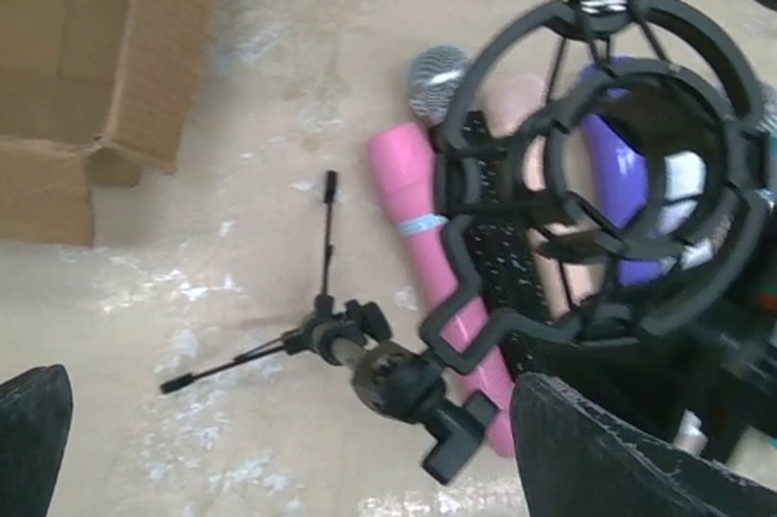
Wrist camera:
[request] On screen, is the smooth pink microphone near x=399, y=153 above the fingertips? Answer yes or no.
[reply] yes
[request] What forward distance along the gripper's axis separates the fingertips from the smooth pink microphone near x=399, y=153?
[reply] around 11.4 inches
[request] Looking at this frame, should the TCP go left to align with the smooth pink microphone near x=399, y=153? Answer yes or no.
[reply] no
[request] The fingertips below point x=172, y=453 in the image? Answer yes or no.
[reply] no
